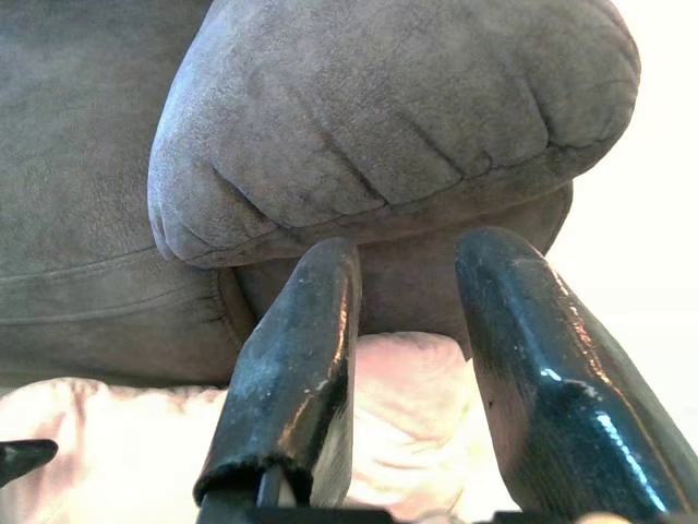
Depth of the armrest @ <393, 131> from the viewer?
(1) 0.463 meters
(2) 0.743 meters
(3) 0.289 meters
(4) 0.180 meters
4

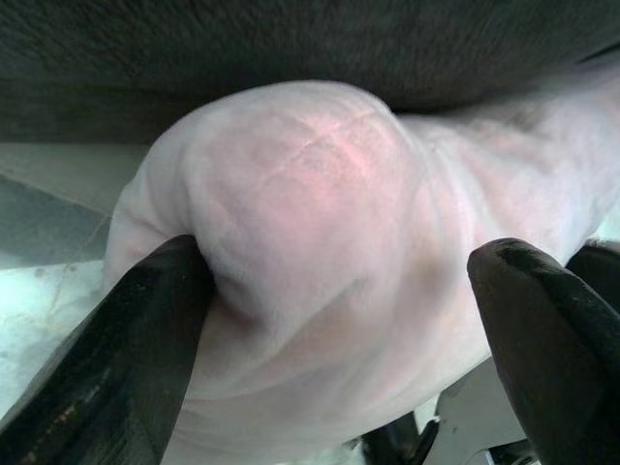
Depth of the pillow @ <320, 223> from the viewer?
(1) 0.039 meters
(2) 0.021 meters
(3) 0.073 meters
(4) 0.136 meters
3

